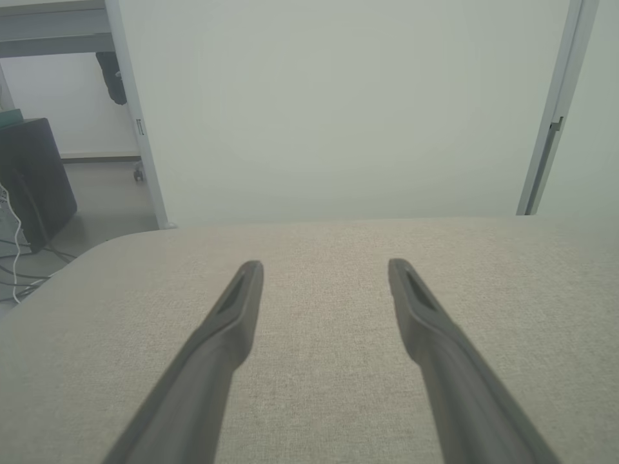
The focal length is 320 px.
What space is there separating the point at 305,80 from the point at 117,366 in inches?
22.83

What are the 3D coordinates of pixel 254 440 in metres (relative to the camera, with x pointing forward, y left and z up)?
(0.218, 0.037, -0.141)

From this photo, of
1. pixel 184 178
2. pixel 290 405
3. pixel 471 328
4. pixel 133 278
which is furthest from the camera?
pixel 184 178

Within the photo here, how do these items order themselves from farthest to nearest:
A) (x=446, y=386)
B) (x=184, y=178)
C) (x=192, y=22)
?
(x=184, y=178) → (x=192, y=22) → (x=446, y=386)

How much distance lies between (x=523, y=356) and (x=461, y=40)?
632 mm

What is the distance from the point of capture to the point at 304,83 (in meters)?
0.65

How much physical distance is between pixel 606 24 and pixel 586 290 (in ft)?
2.25

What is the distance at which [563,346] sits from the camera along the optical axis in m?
0.26

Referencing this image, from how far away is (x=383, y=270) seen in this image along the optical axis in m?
0.37

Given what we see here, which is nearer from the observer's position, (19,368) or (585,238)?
(19,368)

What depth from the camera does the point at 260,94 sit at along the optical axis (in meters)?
0.65

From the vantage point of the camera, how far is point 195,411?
64 millimetres

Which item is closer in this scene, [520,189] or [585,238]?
[585,238]

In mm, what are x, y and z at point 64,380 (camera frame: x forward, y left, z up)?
(273, 204, -124)

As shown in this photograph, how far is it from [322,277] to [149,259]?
0.793 ft

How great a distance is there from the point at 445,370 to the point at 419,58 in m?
0.71

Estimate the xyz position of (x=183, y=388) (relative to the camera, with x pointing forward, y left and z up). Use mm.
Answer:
(66, 25, -32)

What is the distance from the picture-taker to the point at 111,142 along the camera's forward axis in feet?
7.83

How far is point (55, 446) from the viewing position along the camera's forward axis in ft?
0.74

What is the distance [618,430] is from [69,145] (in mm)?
2979

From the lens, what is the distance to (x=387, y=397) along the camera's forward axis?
0.23 m

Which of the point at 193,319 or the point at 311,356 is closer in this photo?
the point at 311,356

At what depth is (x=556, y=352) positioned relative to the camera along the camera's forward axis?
10.01 inches
